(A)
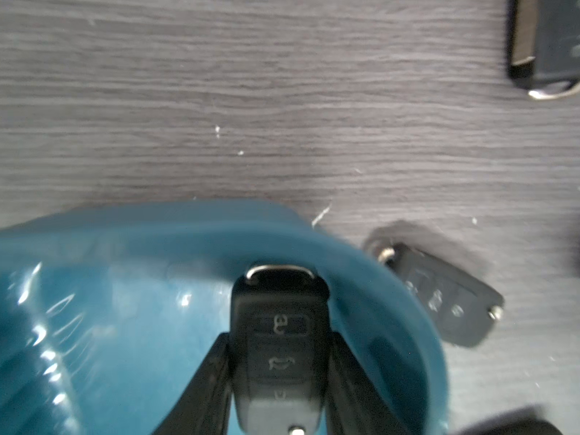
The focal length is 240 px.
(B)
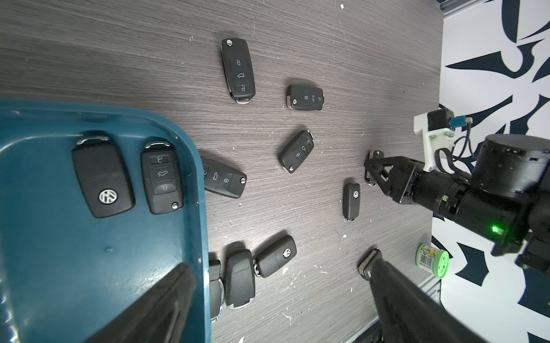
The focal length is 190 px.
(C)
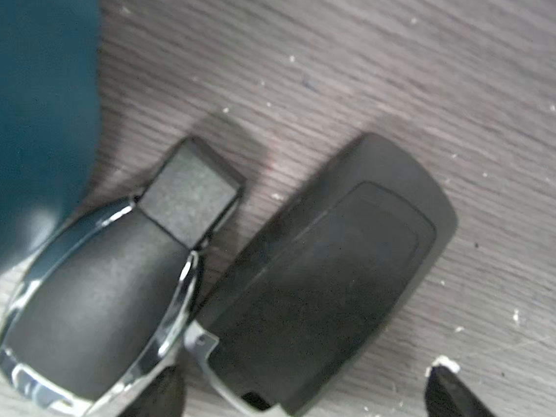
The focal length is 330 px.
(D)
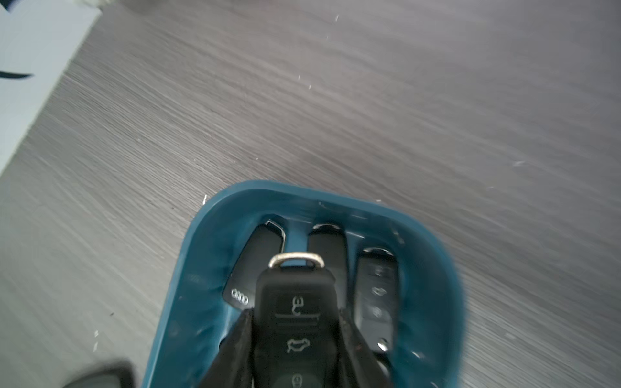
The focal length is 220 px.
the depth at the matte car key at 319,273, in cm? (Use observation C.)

7.7 centimetres

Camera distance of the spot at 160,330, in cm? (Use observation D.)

12.3 centimetres

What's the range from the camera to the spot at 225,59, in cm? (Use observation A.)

8.8 centimetres

